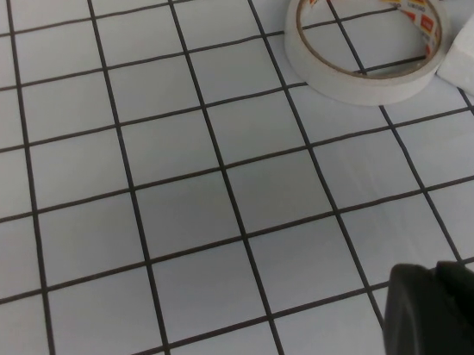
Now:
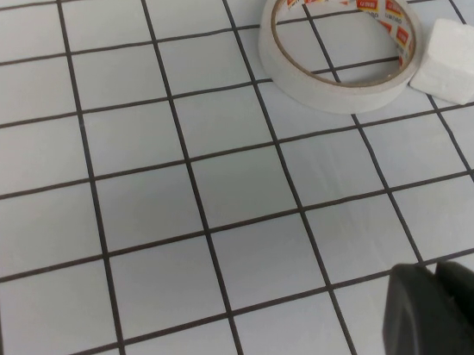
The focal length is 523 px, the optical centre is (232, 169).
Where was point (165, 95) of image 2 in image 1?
[198, 104]
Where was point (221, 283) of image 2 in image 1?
[261, 286]
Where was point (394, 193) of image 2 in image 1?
[430, 192]
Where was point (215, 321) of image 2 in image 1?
[255, 324]
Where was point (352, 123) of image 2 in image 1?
[384, 122]
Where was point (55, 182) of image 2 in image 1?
[97, 193]
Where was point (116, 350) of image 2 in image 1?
[162, 353]
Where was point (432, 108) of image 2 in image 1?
[465, 104]
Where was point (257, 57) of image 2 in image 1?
[287, 62]
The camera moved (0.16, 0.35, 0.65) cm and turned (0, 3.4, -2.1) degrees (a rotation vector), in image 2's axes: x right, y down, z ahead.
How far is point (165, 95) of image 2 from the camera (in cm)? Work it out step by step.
In image 1: (198, 104)
Lens distortion: small
Without the rotation = (198, 104) rotated by (0, -3.4, 2.1) degrees = (169, 102)
Parallax in y = 102 - 95 = 7 px, too small to triangulate
Depth ≈ 31.8 cm
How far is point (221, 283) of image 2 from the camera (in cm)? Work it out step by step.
In image 1: (261, 286)
Lens distortion: small
Without the rotation = (261, 286) rotated by (0, -3.4, 2.1) degrees = (226, 286)
Parallax in x = 226 - 221 = 5 px, too small to triangulate
Depth ≈ 26.3 cm
